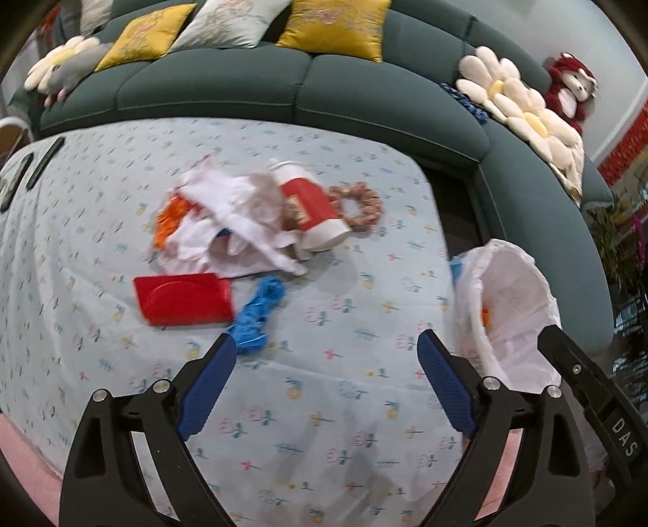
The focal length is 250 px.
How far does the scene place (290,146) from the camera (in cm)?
34.5

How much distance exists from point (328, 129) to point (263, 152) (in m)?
0.47

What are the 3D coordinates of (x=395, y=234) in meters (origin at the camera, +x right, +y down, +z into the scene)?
(0.088, -0.037, 0.303)

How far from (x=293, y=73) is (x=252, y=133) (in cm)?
48.4

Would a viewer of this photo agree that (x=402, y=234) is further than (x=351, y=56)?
No

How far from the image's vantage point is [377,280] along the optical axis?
0.27m

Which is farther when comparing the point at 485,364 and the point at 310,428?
the point at 485,364

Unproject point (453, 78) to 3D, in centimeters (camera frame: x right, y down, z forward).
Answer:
(64.5, -92.7, 86.7)

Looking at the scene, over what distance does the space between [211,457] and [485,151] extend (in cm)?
105.5

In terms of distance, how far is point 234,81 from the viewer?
579mm

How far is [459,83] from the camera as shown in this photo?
0.85 m

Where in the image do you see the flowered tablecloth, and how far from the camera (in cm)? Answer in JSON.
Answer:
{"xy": [324, 405], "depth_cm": 19.8}

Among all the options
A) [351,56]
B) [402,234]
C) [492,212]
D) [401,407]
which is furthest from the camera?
[351,56]

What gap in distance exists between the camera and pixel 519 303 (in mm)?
355

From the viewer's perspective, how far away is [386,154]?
386mm

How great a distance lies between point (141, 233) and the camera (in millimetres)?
235

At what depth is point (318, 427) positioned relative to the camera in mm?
187

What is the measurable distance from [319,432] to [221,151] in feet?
1.21
